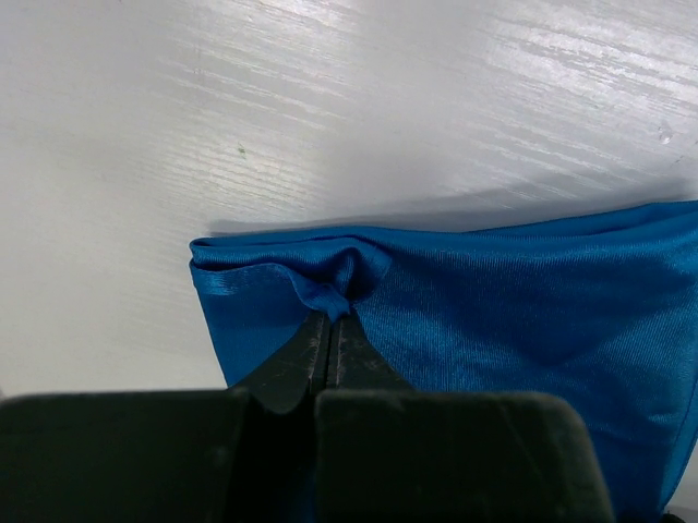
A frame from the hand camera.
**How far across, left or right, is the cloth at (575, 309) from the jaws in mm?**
I'd say 81 millimeters to the right.

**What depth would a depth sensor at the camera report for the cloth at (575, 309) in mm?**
Depth: 142 millimeters.

